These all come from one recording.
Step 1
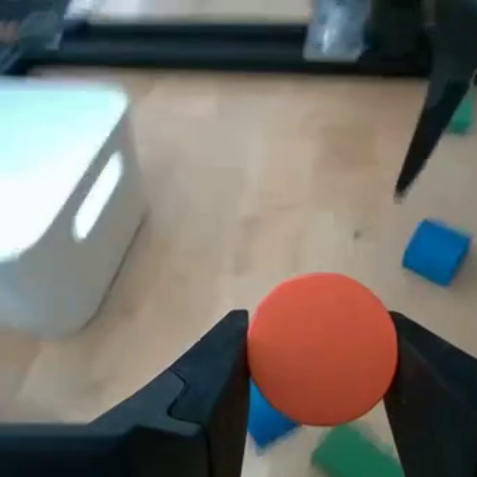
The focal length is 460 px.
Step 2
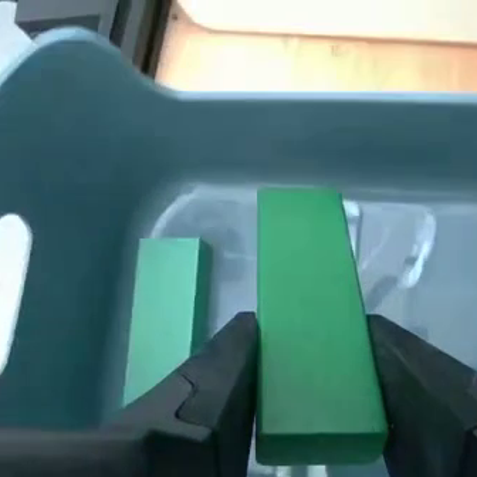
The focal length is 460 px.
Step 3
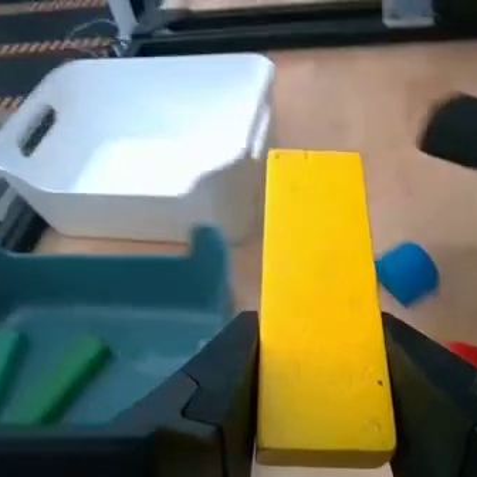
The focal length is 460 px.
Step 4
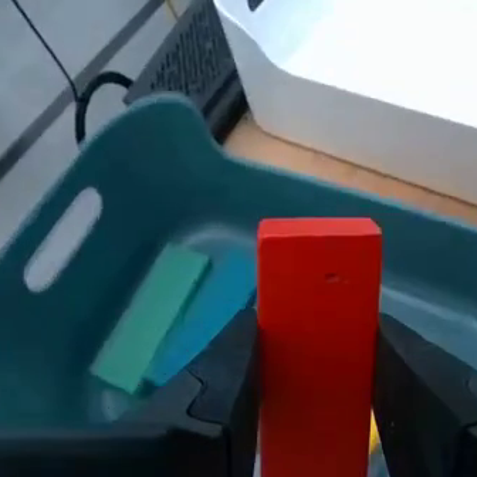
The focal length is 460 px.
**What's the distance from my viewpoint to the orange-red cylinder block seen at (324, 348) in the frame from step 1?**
Approximately 88 mm.

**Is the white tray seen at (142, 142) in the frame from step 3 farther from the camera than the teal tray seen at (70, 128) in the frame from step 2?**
Yes.

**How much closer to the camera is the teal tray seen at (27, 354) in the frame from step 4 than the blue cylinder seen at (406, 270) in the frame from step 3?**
117 mm.

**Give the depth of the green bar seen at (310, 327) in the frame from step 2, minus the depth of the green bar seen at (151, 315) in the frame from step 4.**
-121 mm.

